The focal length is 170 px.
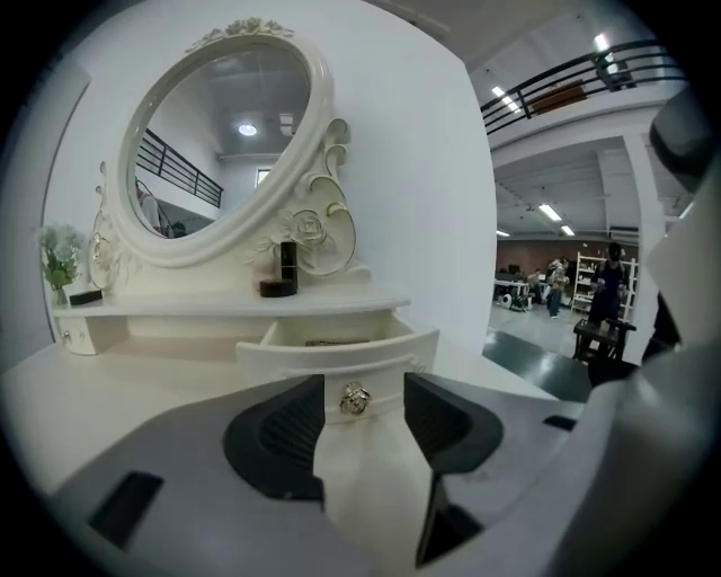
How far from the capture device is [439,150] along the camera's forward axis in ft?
1.318

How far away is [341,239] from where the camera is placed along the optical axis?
301 mm

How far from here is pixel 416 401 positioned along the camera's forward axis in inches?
3.02

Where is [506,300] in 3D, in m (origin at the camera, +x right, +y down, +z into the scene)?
(4.361, 0.325, 4.244)

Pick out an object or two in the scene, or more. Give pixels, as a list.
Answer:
- oval mirror [219, 134]

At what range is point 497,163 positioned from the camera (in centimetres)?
200.5

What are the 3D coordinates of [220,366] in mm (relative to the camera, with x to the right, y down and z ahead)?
(-205, 111, 189)

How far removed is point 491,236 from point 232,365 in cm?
80.5

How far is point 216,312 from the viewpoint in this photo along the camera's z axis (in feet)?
0.483

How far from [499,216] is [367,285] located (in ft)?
18.365

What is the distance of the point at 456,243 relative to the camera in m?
0.476

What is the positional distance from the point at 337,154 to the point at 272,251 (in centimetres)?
21.5

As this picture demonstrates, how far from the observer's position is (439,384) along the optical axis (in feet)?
0.240

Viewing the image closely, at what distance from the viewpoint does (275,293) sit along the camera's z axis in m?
0.199

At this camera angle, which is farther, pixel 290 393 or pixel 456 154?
pixel 456 154

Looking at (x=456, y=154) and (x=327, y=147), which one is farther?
(x=456, y=154)

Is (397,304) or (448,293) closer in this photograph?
(397,304)

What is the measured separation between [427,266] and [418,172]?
0.262 meters
